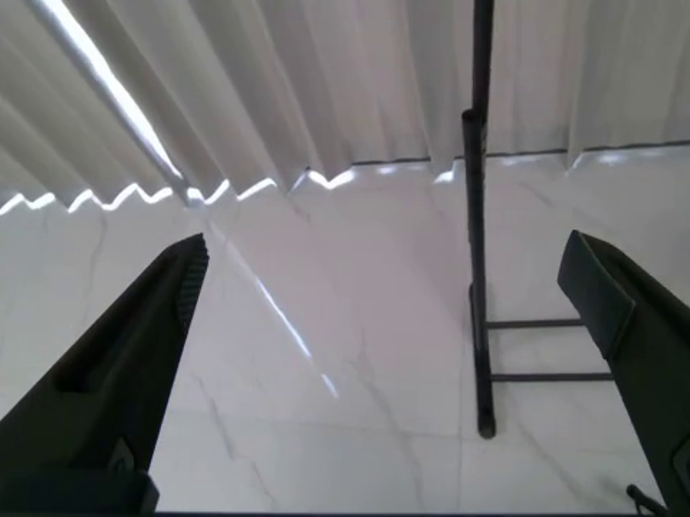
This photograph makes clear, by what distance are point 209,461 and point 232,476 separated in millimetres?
77

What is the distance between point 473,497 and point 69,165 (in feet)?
5.466

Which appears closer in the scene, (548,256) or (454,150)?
(548,256)

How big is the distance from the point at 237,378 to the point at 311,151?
2.509ft

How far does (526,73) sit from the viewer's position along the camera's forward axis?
1295 millimetres

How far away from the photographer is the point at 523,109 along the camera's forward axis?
4.568ft

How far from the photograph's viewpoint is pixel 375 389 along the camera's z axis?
118.1 centimetres

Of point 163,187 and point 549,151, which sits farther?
point 163,187

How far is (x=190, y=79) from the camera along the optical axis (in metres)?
1.357

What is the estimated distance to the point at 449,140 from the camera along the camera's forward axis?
148.4cm

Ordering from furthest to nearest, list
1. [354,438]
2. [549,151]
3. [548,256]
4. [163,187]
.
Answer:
[163,187], [549,151], [548,256], [354,438]

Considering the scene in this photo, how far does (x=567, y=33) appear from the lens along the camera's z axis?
1.180 m

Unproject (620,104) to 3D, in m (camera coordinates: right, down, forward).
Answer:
(0.790, -0.444, 1.325)

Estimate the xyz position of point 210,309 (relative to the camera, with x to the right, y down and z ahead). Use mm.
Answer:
(-413, 157, 1441)

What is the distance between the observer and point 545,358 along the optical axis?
112.5cm

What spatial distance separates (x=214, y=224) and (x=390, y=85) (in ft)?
2.483

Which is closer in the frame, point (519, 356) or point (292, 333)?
point (519, 356)

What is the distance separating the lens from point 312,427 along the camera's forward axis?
1162mm

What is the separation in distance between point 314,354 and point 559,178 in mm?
910

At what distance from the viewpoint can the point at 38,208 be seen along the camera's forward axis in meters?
1.910

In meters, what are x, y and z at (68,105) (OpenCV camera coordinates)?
(-0.876, -0.486, 1.472)

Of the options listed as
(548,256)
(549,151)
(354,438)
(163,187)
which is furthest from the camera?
(163,187)

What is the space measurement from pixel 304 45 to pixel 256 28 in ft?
0.439
